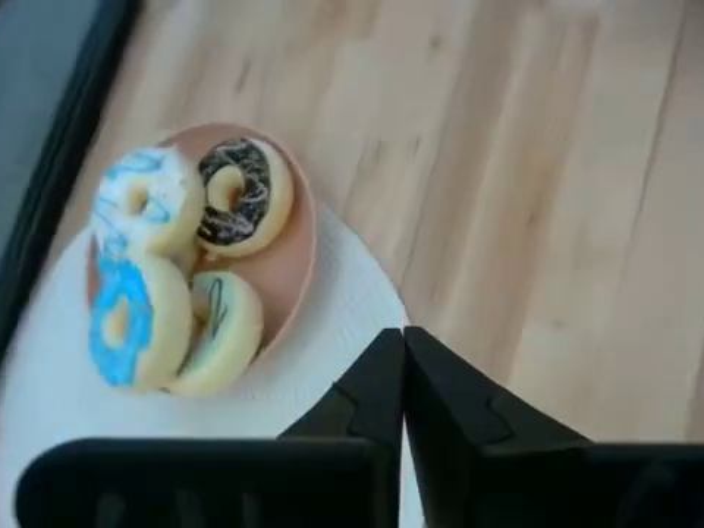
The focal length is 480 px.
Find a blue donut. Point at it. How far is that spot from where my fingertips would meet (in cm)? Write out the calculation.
Where the fingertips would meet: pixel (405, 353), depth ≈ 11.0 cm
Blue donut: pixel (121, 276), depth ≈ 28.8 cm
Forward = object depth - fingertip depth = 28.8 - 11.0 = 17.8 cm
Right of the fingertips ≈ -15.7 cm
Down from the fingertips ≈ -1.5 cm
Straight-line distance = √(forward² + right² + down²) = √(17.8² + (-15.7)² + (-1.5)²) = 23.8 cm
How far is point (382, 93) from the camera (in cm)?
33.2
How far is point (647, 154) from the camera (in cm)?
26.4
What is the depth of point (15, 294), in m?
0.409
